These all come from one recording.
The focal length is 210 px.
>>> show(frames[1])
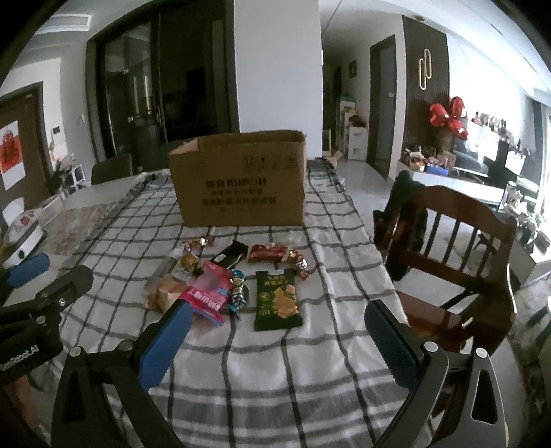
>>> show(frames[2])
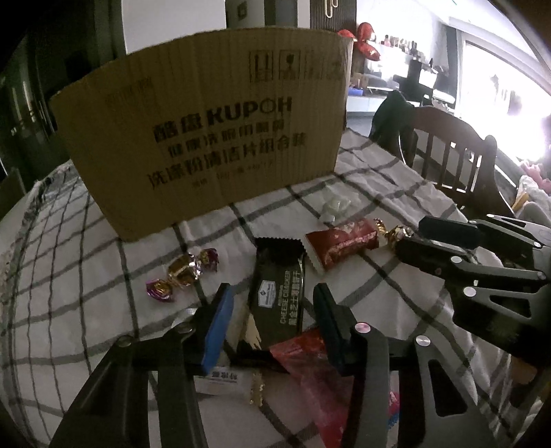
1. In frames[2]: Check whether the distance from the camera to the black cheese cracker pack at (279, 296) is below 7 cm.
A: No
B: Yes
A
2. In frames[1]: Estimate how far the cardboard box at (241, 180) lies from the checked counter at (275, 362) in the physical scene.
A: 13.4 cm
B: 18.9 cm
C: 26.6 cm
C
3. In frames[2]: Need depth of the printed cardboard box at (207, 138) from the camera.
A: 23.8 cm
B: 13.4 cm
B
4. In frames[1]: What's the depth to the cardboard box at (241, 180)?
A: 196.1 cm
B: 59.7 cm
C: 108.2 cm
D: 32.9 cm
D
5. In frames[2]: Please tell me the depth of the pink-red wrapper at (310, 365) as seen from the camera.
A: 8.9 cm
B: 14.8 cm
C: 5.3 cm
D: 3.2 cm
A
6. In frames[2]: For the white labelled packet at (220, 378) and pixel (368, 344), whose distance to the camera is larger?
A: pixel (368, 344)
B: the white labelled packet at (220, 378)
B
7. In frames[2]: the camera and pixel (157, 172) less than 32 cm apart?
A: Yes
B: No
A
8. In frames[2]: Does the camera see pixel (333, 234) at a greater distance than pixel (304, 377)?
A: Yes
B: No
A
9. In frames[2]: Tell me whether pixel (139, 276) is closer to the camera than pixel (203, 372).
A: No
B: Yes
A
